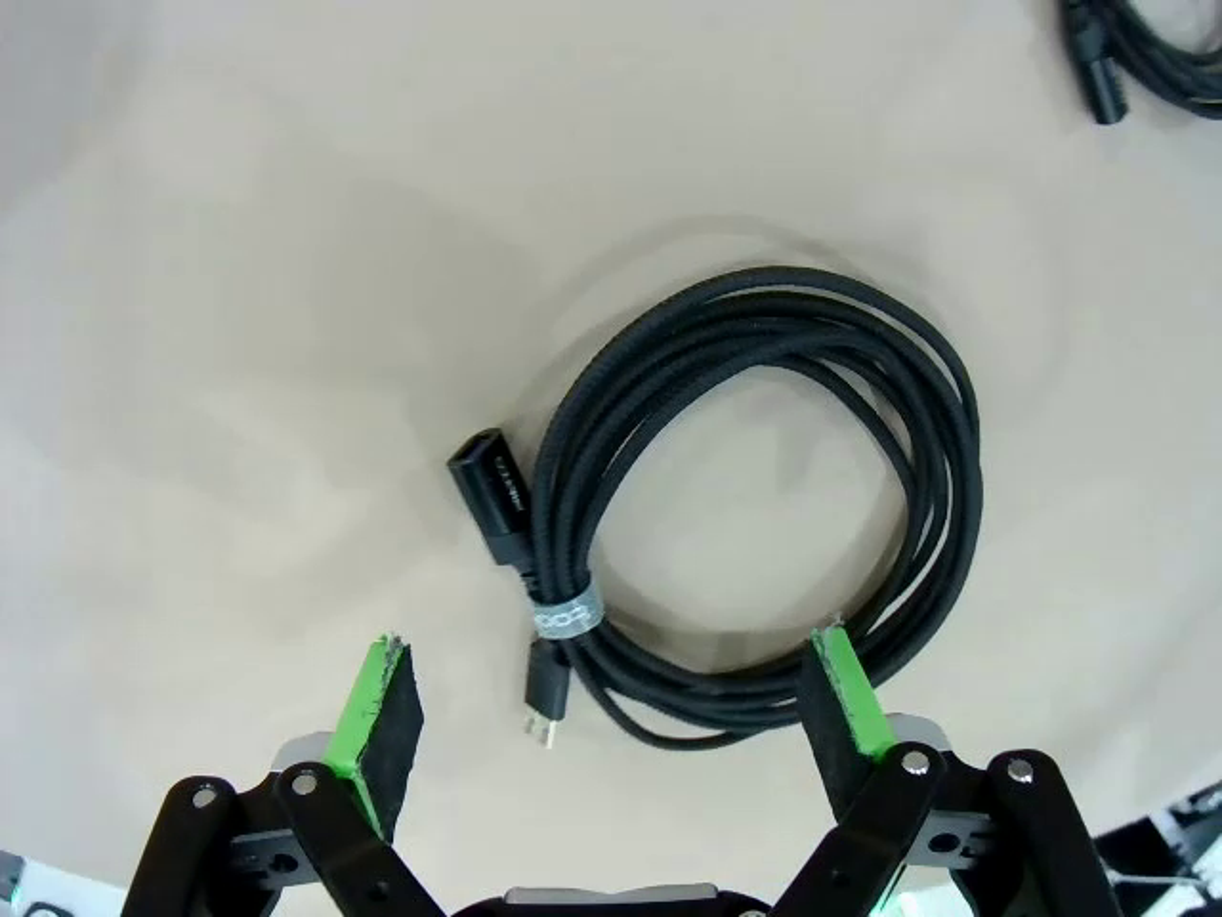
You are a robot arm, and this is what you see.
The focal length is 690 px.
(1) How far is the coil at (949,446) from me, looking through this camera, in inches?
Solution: Approx. 6.9 inches.
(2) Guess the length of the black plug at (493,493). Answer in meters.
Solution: Approx. 0.038 meters.
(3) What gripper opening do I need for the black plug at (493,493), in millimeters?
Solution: Approx. 14 millimeters.
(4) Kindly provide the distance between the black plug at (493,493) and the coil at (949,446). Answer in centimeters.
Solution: Approx. 12.2 centimeters.
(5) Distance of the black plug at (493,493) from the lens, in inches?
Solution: Approx. 6.3 inches.
